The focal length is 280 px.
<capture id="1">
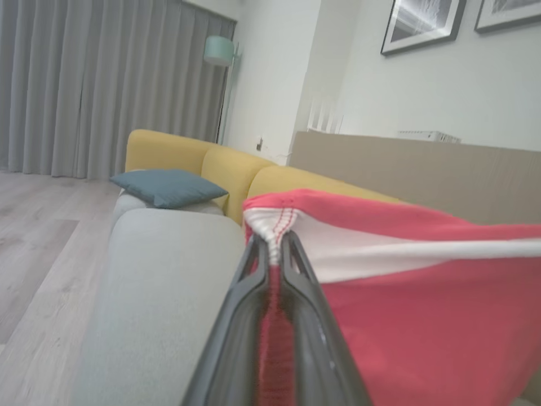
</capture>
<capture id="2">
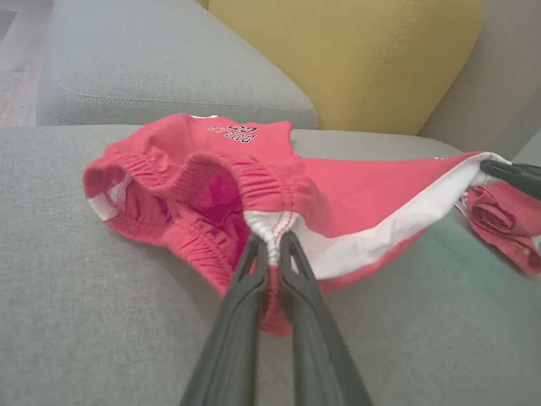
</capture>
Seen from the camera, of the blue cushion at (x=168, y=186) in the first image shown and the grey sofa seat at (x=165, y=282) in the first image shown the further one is the blue cushion.
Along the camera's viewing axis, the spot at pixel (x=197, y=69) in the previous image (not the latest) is 10.8ft out.
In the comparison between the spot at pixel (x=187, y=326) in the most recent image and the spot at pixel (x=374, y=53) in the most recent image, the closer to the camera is the spot at pixel (x=187, y=326) in the most recent image.
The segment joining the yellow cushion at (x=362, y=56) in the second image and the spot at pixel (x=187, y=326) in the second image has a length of 2.1ft.
